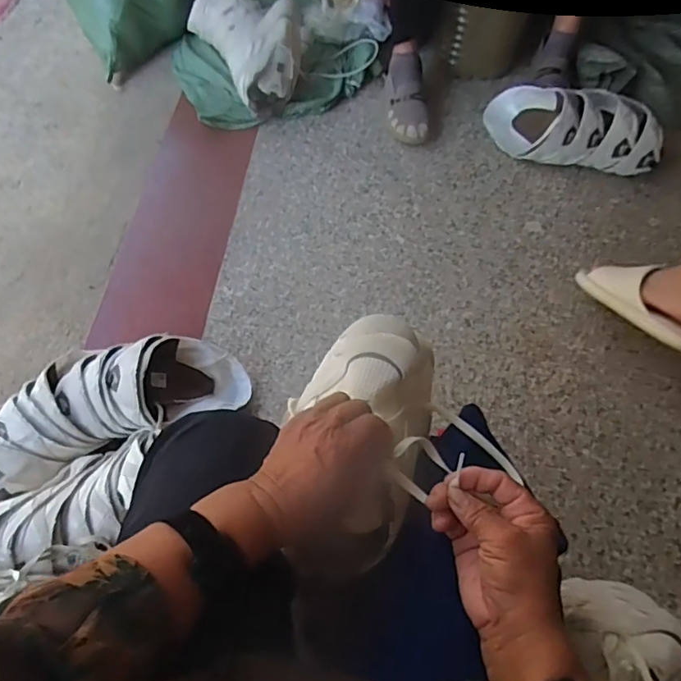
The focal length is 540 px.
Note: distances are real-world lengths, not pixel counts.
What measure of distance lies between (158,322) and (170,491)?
0.637 m

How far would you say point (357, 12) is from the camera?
4.582 feet

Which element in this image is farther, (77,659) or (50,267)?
(50,267)

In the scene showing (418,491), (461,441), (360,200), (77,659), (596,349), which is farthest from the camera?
(360,200)

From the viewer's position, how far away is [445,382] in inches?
38.99

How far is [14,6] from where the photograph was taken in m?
1.826

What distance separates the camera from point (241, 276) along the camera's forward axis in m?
1.093

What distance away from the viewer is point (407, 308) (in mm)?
1065

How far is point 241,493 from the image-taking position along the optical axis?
380 mm

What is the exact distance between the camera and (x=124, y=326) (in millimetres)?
1045

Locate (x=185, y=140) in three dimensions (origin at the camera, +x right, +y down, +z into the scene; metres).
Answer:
(-0.369, -0.469, 1.285)

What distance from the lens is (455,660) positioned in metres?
0.453

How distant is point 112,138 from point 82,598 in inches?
51.52

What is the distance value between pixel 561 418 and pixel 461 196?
21.36 inches

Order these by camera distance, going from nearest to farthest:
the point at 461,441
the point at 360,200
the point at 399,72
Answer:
the point at 461,441 → the point at 360,200 → the point at 399,72

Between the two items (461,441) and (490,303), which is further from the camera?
(490,303)

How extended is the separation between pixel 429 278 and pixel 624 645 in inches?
27.49

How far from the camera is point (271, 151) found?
1283mm

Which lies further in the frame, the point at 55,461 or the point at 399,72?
the point at 399,72

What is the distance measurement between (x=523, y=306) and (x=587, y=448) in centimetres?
29.6

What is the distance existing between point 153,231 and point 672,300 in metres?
0.977

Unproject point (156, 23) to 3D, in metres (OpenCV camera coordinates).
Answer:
(-0.486, -0.829, 1.443)

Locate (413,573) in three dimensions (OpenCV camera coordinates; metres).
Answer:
(0.064, 0.206, 0.471)
